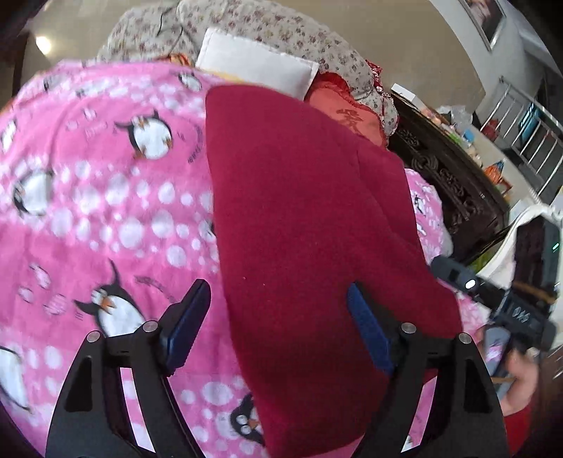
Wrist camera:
**Question:** The white pillow at (x=257, y=63) and the dark carved wooden table at (x=450, y=183): which is further from the camera? Return JSON.
**Answer:** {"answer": "dark carved wooden table"}

**Question:** Point (x=146, y=103) and the dark red garment at (x=310, y=226): which is further from the camera? Return JSON.
**Answer:** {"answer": "point (x=146, y=103)"}

**Question:** Point (x=211, y=275) and point (x=410, y=78): which is further from the camera? Return JSON.
**Answer:** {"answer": "point (x=410, y=78)"}

**Question:** The pink penguin blanket at (x=106, y=211) and point (x=446, y=173): which is further from the camera? Return JSON.
**Answer:** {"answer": "point (x=446, y=173)"}

**Question:** Next, the distance between the dark red garment at (x=310, y=226) and the pink penguin blanket at (x=106, y=211). Answer in millimetres. Return JSON.
**Answer:** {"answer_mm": 140}

